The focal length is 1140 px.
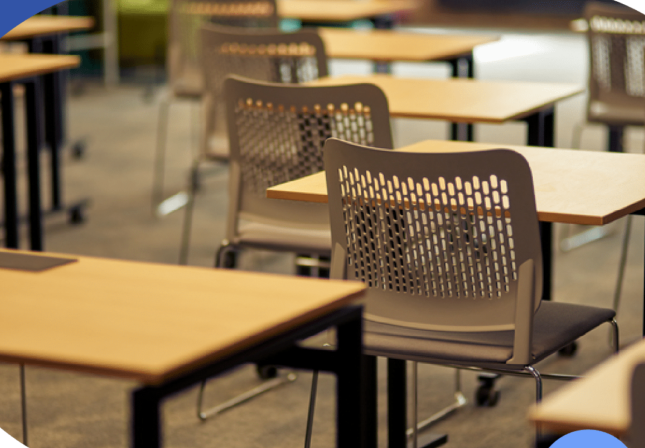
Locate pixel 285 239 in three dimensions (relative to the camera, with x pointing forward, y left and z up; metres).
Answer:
(3.47, 0.11, -0.05)

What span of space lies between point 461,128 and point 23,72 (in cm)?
171

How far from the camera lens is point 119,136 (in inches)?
320

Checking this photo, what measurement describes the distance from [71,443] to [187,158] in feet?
13.8

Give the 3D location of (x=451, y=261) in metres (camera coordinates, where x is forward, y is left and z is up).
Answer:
(2.56, -0.29, -0.08)

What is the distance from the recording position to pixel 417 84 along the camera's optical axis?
14.4 feet

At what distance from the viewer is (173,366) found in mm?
1609

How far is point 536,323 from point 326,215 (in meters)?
0.93

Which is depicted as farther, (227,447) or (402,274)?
(227,447)

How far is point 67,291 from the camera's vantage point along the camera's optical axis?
2016mm

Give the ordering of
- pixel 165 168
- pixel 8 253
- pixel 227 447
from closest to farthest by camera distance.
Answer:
pixel 8 253 < pixel 227 447 < pixel 165 168

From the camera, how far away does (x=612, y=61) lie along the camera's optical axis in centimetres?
495

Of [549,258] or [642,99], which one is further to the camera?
[642,99]

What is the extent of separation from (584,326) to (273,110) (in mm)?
1165

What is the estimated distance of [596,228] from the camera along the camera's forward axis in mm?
5539

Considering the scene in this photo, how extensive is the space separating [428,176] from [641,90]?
110 inches

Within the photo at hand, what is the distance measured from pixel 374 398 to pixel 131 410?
129cm

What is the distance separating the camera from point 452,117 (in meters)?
3.64

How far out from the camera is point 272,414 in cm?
348

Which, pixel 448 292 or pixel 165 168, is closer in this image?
pixel 448 292

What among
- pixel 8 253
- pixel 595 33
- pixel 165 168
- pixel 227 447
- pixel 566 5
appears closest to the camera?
pixel 8 253

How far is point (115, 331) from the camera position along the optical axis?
178 cm

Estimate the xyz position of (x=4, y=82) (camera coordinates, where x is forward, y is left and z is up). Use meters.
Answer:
(4.39, 1.22, 0.54)
